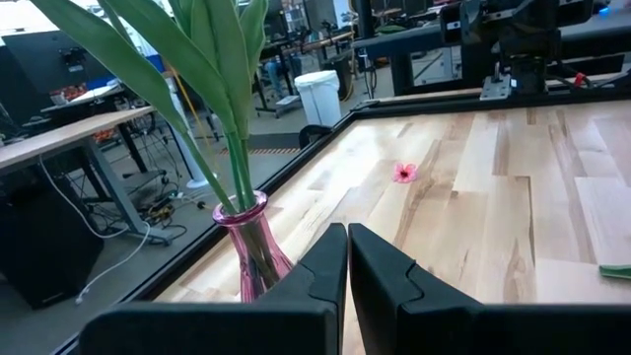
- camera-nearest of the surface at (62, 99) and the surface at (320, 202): The surface at (320, 202)
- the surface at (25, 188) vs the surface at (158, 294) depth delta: 150 centimeters
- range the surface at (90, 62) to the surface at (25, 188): 134 centimeters
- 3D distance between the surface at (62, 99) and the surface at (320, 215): 302 centimeters
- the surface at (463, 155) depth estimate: 49 centimeters
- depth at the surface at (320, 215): 43 centimeters
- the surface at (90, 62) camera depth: 267 centimeters
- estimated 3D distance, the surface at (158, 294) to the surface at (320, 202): 23 centimeters
